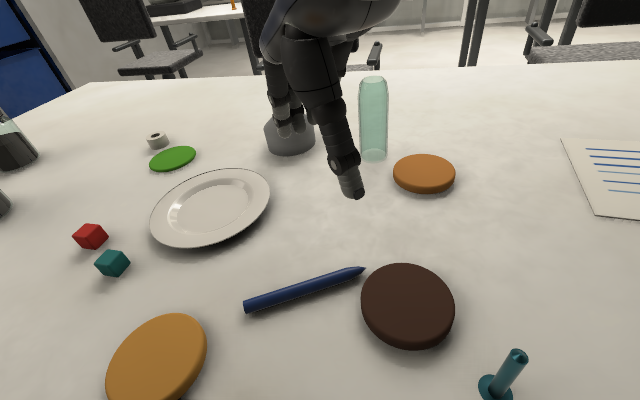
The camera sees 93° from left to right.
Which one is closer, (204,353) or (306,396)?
(306,396)

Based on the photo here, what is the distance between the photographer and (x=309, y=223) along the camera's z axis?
46.6 centimetres

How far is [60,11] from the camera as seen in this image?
2.892m

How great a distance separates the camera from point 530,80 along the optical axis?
764 millimetres

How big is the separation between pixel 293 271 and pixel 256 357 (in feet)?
0.367

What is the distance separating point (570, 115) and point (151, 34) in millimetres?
2329

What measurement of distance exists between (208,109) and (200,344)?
712 millimetres

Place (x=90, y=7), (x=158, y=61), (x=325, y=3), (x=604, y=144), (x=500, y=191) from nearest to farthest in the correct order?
(x=325, y=3) < (x=500, y=191) < (x=604, y=144) < (x=90, y=7) < (x=158, y=61)

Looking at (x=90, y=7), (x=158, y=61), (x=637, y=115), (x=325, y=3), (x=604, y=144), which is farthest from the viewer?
(x=158, y=61)

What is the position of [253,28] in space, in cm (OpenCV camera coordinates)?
(-27.2, -70.3, 125.0)

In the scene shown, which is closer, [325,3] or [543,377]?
[325,3]

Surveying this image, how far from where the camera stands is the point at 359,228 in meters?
0.445

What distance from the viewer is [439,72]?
0.878m

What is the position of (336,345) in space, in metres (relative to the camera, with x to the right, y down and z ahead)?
(0.017, 0.153, 0.321)

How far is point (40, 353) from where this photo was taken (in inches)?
13.93

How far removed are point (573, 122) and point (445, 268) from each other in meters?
0.466

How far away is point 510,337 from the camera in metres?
0.306

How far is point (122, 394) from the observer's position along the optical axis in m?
0.293

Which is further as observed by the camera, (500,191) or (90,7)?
(90,7)

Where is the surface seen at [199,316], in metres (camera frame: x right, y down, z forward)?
(-0.145, 0.140, 0.366)

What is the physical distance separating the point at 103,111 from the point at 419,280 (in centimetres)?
107.5

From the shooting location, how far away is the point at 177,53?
2430mm

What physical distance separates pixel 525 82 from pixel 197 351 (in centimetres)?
89.7
